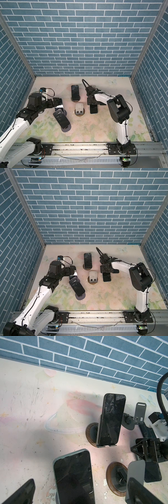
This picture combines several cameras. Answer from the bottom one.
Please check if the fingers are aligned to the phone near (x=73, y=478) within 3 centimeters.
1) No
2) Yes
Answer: 1
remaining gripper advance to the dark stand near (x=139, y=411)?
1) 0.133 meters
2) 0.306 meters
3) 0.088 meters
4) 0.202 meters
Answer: 2
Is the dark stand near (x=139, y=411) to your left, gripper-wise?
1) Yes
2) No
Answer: 2
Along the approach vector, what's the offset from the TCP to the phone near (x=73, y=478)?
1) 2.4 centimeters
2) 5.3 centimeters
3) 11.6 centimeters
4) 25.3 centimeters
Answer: 2
